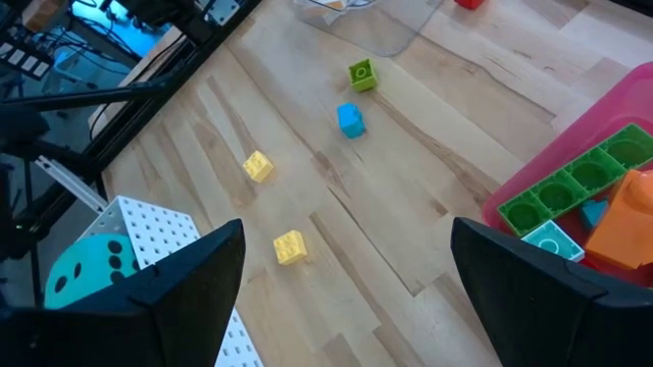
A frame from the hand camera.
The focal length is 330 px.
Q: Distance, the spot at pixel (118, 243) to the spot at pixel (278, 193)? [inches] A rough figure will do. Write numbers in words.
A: eight inches
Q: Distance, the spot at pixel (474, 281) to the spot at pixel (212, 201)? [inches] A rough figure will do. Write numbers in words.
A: nineteen inches
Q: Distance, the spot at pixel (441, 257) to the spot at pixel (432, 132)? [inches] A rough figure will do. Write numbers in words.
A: six inches
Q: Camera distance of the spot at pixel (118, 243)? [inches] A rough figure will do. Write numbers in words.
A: fifteen inches
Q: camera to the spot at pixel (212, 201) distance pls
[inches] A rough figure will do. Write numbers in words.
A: twenty inches
